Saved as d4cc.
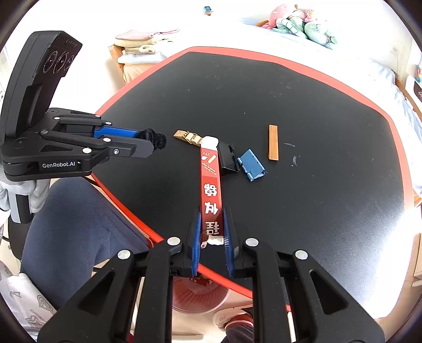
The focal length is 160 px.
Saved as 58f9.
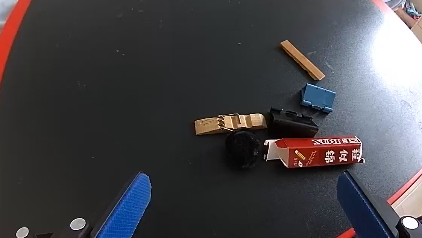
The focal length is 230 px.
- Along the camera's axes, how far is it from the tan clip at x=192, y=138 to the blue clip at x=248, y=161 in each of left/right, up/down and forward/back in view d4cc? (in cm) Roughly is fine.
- Right by 7 cm, down by 3 cm, back by 3 cm.
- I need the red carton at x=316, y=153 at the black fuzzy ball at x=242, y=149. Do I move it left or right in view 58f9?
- Left.
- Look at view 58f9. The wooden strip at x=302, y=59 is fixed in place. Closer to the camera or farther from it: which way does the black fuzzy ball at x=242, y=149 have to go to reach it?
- Farther.
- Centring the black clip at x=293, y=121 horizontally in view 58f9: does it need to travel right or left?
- Left.
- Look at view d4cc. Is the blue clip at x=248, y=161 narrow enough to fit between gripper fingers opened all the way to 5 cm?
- Yes.
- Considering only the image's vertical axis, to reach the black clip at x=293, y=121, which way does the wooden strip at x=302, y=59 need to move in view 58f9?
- Down.
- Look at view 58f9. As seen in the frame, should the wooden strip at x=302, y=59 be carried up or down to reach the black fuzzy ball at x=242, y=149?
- Down.
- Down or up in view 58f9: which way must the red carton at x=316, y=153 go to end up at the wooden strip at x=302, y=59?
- Up.
